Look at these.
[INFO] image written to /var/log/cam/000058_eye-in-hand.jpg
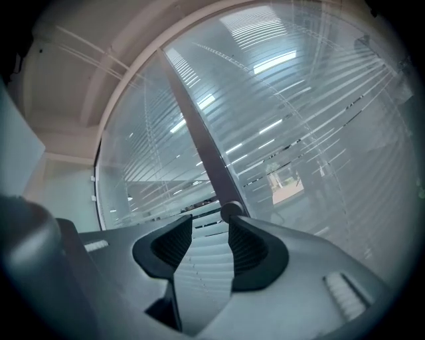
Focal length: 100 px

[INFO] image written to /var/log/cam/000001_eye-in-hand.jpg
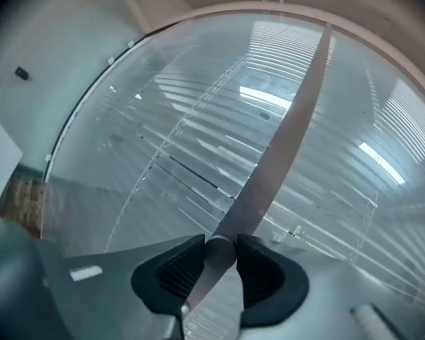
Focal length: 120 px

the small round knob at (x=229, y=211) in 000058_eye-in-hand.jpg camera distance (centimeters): 12.6
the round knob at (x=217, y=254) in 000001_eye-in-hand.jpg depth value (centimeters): 9.8
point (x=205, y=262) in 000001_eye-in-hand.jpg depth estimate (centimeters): 9.9
